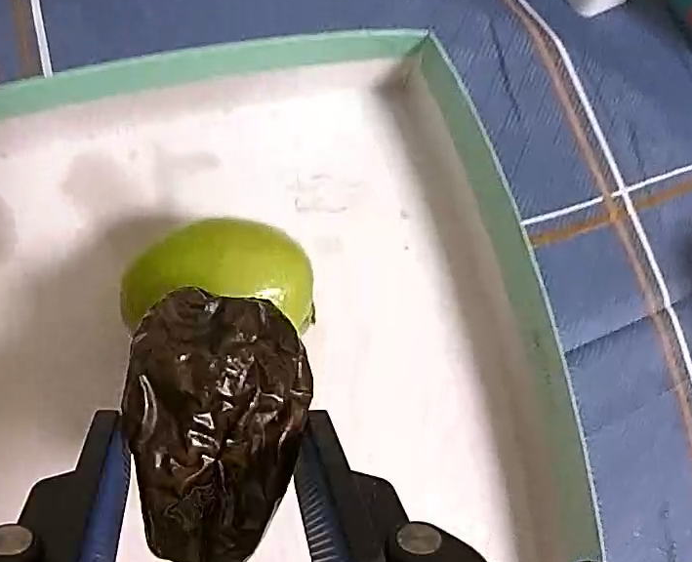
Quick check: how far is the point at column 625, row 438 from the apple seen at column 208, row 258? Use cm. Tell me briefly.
Just about 15.3 centimetres.
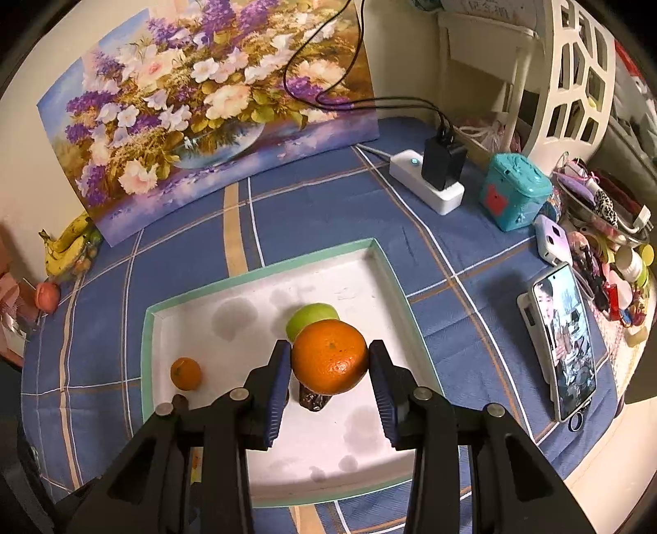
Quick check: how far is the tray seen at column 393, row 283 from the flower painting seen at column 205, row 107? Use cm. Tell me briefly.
Just about 37.0 centimetres.
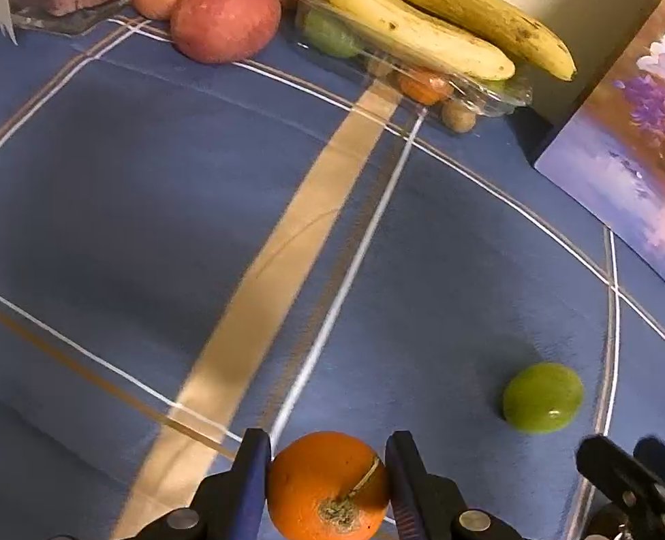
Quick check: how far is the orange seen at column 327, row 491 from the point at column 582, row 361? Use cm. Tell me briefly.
Just about 22.0 centimetres.
